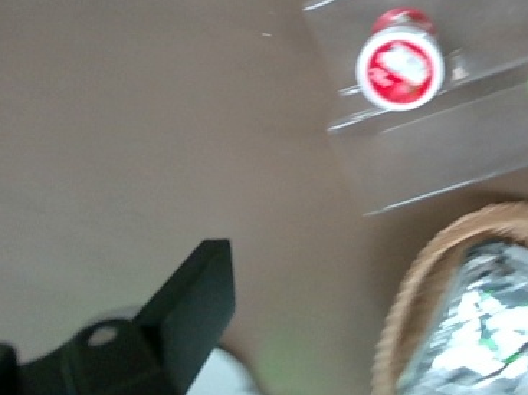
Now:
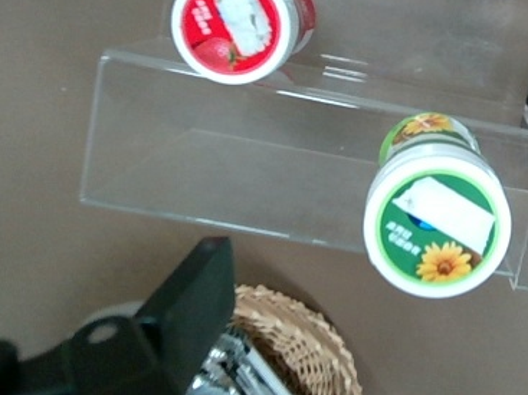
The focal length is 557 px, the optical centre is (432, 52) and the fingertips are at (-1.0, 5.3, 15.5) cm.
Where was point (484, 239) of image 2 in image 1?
out of view
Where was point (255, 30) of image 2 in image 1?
[417, 66]
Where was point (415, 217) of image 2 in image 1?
out of view
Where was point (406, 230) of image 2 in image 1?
out of view
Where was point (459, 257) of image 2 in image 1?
out of view
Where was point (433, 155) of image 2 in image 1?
out of view
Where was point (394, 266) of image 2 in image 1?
out of view
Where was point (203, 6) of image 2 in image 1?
[377, 70]
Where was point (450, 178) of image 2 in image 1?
out of view
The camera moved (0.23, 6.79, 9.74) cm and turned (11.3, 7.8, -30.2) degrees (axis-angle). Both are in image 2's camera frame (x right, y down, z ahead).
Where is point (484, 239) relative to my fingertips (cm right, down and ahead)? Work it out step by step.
In image 1: out of view, so can't triangulate
Depth ≈ 21.2 cm
Right of the camera = (x - centre x) * depth / focal length = (484 - 432) * 21.2 / 557 = 2.0 cm
Down from the camera = (y - centre y) * depth / focal length = (239 - 52) * 21.2 / 557 = 7.1 cm
From the fingertips = (right, down, depth) - fingertips = (2.0, 7.1, 21.2) - (-1.0, 5.3, 15.5) = (3.0, 1.8, 5.7) cm
Would closing now pinch that exact spot? no
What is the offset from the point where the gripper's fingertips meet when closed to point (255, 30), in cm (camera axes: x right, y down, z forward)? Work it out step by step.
In image 1: (417, 66)
Lens distortion: small
Corrected for the turn = (417, 66) rotated by (-11.3, -7.8, 30.2) degrees = (308, 144)
Disparity in y = 144 - 30 = 114 px
Pixels from centre = 144 - 52 = 92 px
Depth = (focal length * move down - pixels from centre * move ahead) / disparity = (557 * 6.79 - 92 * 9.74) / 114 = (3782.03 - 896.08) / 114 = 2885.95 / 114 = 25.3 cm
Right of the camera = (x - centre x) * depth / focal length = (255 - 432) * 25.3 / 557 = -8.0 cm
Down from the camera = (y - centre y) * depth / focal length = (30 - 52) * 25.3 / 557 = -1.0 cm
From the fingertips = (right, down, depth) - fingertips = (-8.0, -1.0, 25.3) - (-1.0, 5.3, 15.5) = (-7.0, -6.3, 9.8) cm
Would closing now pinch that exact spot? no
